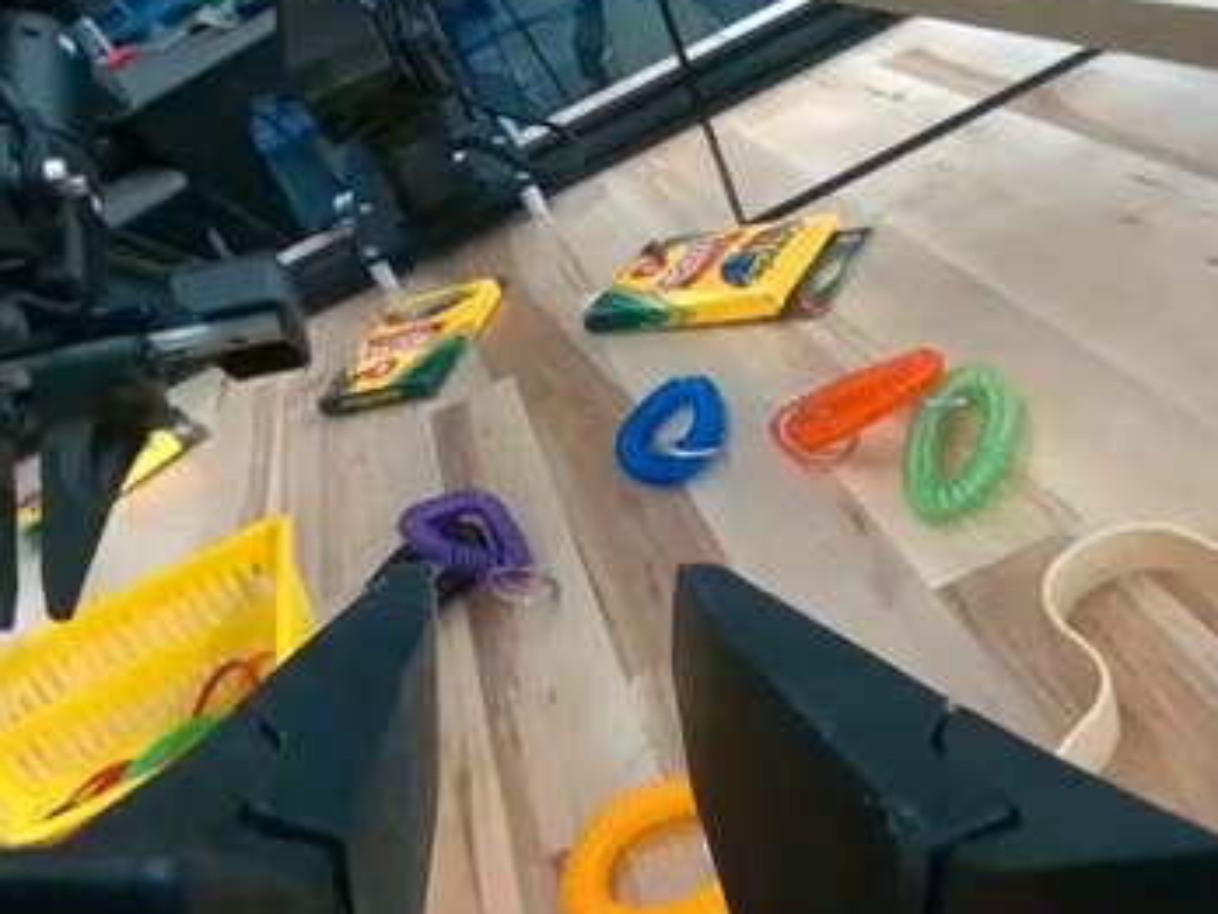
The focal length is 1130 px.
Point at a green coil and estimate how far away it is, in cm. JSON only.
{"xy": [946, 495], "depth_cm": 32.7}
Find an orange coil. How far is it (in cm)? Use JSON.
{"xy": [820, 421], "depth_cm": 38.1}
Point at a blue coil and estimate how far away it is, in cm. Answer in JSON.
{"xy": [659, 464], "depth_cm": 40.6}
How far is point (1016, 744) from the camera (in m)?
0.069
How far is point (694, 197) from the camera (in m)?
0.616
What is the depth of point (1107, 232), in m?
0.411
